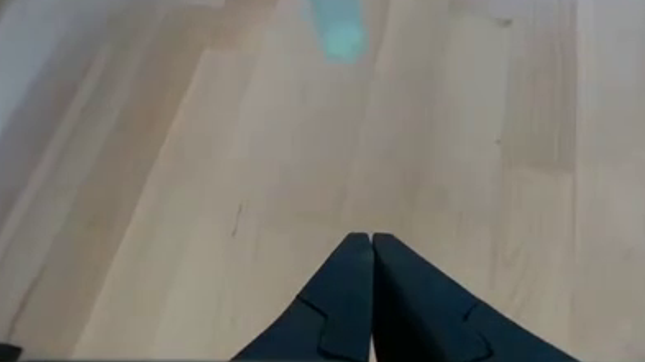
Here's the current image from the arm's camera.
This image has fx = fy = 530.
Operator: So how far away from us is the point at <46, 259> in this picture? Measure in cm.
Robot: 36.0 centimeters.
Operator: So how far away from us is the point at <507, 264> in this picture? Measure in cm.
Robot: 31.6 centimeters.
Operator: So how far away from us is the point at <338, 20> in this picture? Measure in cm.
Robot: 25.3 centimeters.
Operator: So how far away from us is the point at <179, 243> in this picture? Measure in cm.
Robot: 35.3 centimeters.
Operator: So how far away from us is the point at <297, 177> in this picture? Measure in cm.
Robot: 36.4 centimeters.
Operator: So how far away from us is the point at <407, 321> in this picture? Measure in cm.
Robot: 7.5 centimeters.
